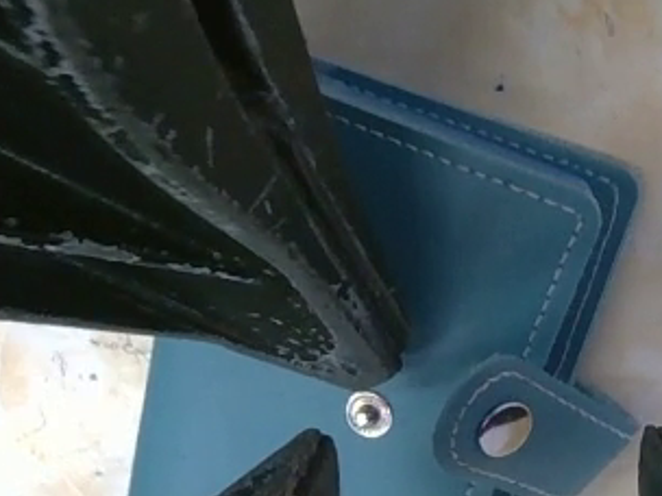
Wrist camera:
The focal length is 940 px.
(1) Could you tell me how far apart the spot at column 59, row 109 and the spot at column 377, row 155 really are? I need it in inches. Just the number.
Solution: 2.2
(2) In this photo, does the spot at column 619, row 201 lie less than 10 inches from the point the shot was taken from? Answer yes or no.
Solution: yes
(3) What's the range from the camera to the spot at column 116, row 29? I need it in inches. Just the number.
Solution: 3.4
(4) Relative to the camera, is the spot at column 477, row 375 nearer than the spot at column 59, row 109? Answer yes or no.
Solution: no
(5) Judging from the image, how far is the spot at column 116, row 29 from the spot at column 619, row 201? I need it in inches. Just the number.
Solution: 3.9
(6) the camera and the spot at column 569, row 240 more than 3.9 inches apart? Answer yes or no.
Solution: yes
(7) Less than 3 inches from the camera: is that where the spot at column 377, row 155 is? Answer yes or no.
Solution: no
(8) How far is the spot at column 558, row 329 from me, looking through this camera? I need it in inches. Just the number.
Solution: 5.9
